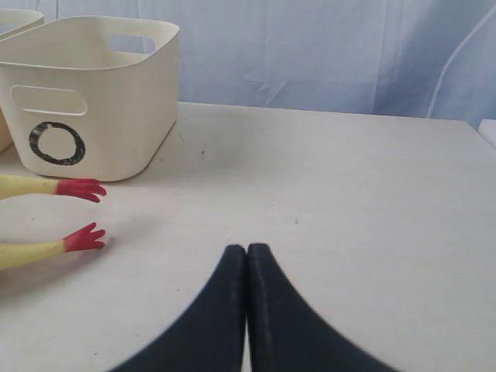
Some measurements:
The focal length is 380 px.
**Find the left/right offset of the chicken at (x=14, y=255) relative to the tips of the gripper. (in centimetres)**
19.2 cm to the left

**How far should I advance the hand so its fingertips are level with the chicken at (x=14, y=255) (centimetres)?**
~17.7 cm

